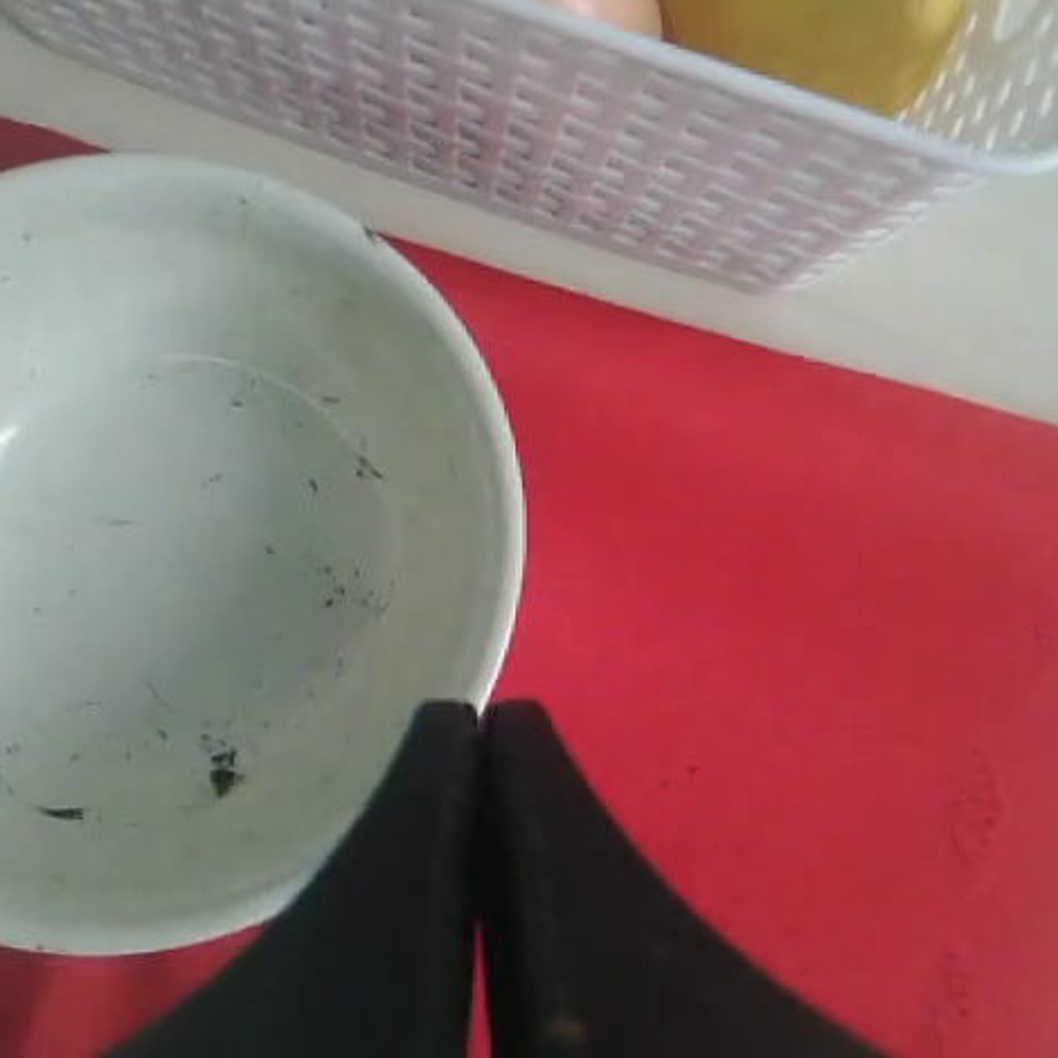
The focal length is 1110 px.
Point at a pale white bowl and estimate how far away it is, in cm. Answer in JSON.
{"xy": [142, 512], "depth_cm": 22.3}
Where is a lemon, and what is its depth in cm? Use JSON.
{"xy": [852, 39], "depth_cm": 20.2}
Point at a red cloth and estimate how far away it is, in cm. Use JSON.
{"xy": [856, 635], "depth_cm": 22.9}
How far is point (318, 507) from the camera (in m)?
0.224
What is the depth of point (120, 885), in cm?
17.6
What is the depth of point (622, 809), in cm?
22.3
